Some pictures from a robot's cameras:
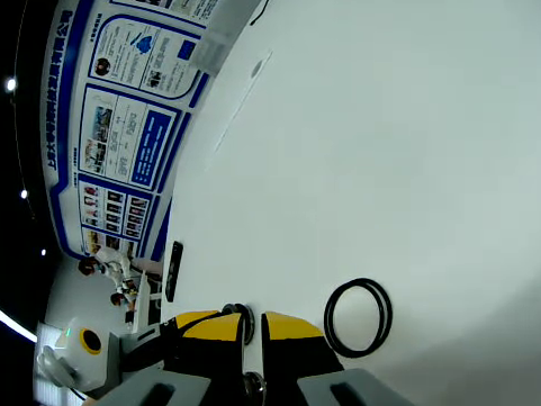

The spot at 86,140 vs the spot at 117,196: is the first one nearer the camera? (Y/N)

Y

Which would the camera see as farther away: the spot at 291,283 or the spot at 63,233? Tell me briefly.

The spot at 63,233 sits farther back.

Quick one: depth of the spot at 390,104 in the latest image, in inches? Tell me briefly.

Somewhere near 5.2 in.

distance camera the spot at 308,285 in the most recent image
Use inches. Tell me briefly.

Roughly 6.2 in from the viewpoint.

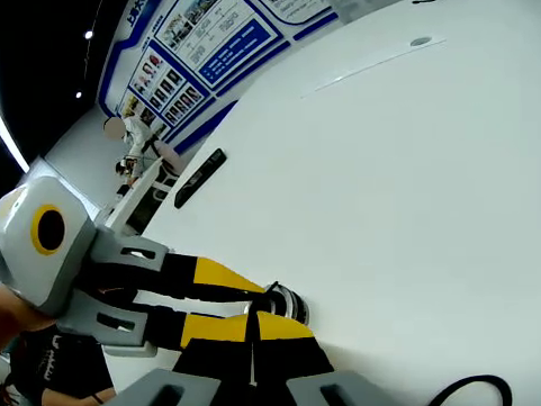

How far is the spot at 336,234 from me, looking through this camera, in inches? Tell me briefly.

I'd estimate 6.7 in.

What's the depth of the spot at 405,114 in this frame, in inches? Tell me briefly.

Estimated at 7.8 in.

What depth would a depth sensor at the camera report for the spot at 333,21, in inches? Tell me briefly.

The depth is 60.6 in.

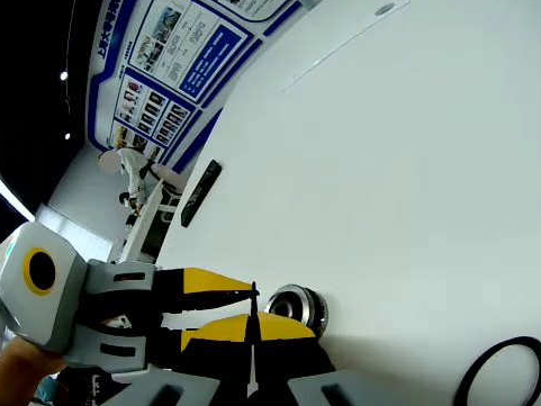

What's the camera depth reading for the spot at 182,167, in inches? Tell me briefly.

I'd say 143.7 in.

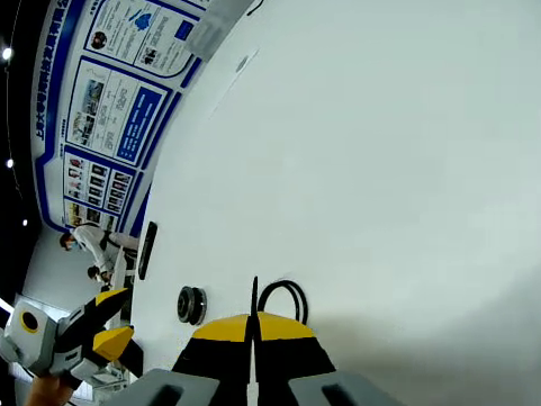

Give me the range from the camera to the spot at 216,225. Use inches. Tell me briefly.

Maybe 10.4 in.

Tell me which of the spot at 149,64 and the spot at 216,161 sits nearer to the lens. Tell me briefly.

The spot at 216,161 sits closer.

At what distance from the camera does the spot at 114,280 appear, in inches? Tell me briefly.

67.5 in, roughly.

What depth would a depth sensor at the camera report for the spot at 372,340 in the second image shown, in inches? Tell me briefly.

Approximately 4.1 in.

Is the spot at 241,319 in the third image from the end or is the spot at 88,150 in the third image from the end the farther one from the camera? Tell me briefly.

The spot at 88,150 in the third image from the end, it's more distant.

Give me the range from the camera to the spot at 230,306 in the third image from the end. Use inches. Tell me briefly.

The depth is 7.6 in.

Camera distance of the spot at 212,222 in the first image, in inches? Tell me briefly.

It's roughly 15.5 in from the lens.

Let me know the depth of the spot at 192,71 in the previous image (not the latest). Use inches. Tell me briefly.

The camera is 86.0 in from the spot at 192,71 in the previous image (not the latest).

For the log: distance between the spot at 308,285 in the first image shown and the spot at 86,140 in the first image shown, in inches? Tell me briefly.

Close to 111.5 in.

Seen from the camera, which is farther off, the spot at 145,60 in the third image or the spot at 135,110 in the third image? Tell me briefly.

Probably the spot at 135,110 in the third image.

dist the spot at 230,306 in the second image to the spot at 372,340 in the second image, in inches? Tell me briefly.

5.0 in

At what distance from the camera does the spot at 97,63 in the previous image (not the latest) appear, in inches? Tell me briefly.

Roughly 80.0 in.

